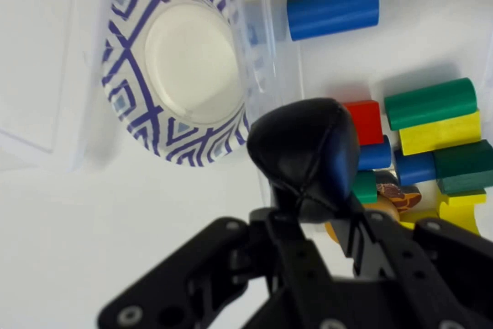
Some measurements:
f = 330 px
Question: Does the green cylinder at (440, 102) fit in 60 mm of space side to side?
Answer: yes

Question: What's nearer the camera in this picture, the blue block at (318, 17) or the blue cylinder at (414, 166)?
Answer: the blue block

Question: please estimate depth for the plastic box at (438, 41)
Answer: 256 mm

